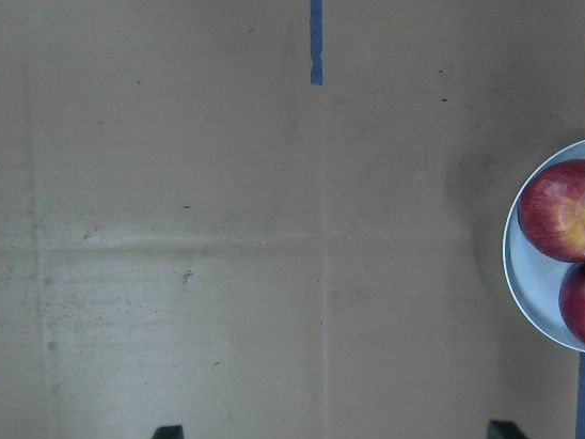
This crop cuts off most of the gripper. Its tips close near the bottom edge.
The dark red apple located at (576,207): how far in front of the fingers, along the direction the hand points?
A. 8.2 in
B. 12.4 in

A. 8.2 in

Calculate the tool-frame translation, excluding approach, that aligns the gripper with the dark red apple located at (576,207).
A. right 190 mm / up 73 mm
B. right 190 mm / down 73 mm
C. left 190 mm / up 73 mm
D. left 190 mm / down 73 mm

A. right 190 mm / up 73 mm

